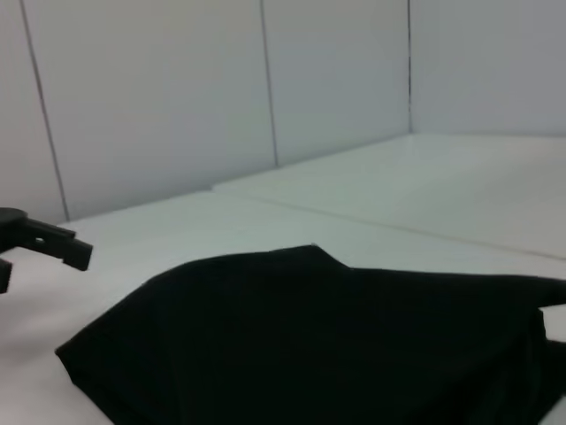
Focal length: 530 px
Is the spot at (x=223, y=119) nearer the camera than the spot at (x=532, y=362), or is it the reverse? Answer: The spot at (x=532, y=362)
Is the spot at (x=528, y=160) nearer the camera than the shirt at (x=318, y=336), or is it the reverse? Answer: The shirt at (x=318, y=336)
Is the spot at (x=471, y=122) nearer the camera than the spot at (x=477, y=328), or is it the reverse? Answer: The spot at (x=477, y=328)
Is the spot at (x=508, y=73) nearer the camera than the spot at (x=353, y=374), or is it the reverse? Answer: The spot at (x=353, y=374)
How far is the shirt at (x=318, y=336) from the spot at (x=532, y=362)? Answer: 13.2 cm
